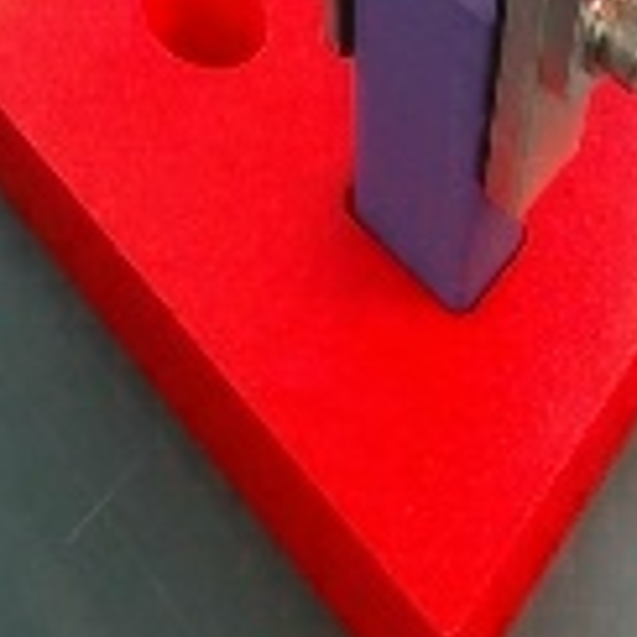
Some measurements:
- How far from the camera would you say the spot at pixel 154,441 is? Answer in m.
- I'd estimate 0.211 meters.
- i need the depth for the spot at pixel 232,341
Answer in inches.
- The depth is 6.4 inches.
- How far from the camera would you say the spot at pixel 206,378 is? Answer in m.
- Approximately 0.172 meters.
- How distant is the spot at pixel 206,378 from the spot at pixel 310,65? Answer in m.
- About 0.064 meters.
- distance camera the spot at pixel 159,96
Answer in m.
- That's 0.194 meters.
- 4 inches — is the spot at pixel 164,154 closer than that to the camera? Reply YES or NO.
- NO
